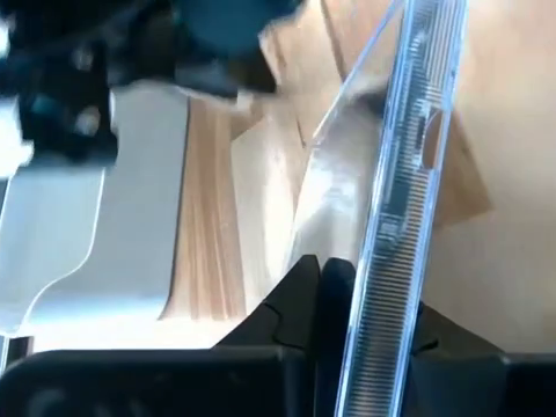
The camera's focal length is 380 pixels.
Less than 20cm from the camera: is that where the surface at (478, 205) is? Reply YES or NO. YES
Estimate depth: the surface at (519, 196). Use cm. It's 13.7cm away.
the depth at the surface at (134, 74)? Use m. 0.166m.
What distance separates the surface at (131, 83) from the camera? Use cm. 16.9cm.
